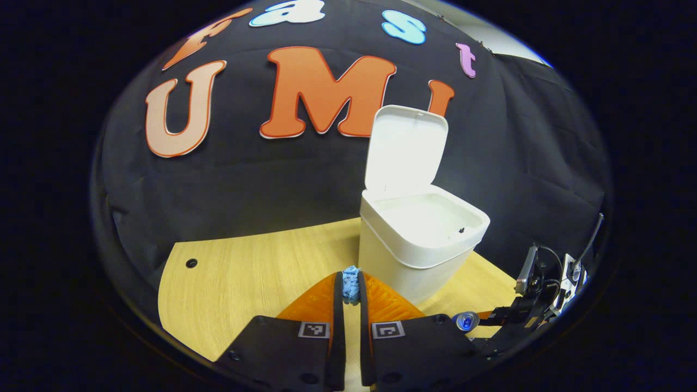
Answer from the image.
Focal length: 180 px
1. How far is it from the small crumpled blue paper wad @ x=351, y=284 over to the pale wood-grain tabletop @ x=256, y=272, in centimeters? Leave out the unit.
44.9
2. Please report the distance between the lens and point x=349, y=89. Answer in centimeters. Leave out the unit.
38.0
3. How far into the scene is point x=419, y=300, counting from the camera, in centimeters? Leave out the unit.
33.1
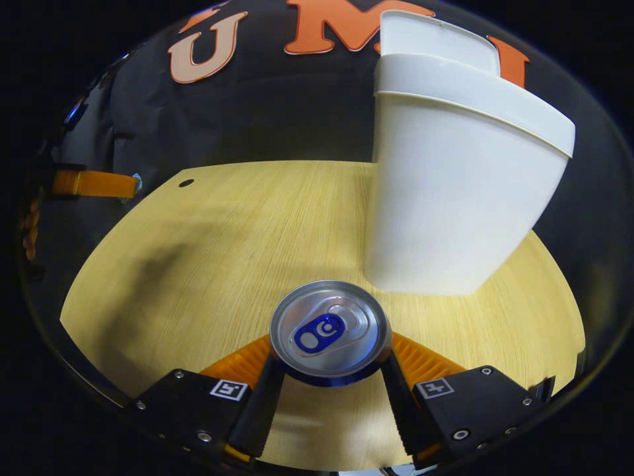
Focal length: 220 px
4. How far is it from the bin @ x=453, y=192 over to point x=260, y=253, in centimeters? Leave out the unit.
26.5
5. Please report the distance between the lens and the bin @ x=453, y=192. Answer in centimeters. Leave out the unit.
14.2
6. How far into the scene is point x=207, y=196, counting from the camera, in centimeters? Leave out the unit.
45.3
